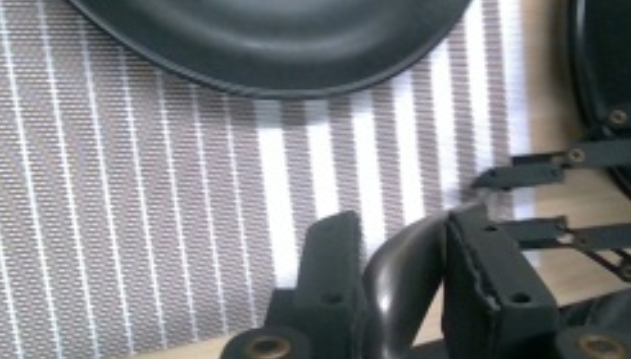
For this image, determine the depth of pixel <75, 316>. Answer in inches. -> about 8.5 inches
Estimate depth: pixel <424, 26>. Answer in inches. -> about 9.7 inches
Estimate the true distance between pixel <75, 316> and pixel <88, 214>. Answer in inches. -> about 1.6 inches
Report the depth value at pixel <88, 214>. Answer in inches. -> about 8.6 inches
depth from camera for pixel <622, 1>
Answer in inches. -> about 12.0 inches
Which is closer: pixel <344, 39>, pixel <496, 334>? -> pixel <496, 334>
